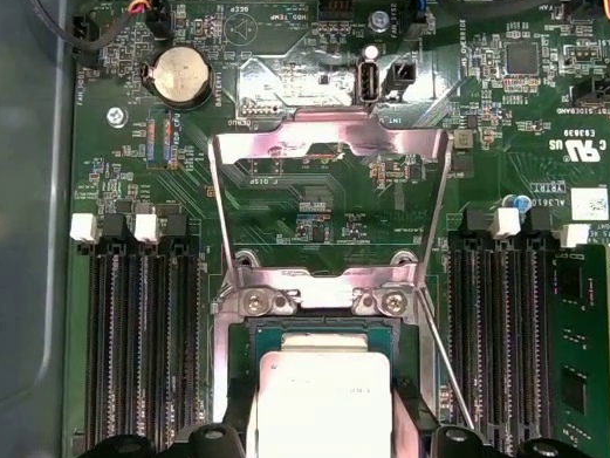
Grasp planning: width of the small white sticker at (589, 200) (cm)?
1.3 centimeters
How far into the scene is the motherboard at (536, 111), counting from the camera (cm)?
16.6 centimeters
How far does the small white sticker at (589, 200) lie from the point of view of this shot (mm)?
163 millimeters
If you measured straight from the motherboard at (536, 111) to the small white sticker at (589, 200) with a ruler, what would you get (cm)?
3.7 centimeters
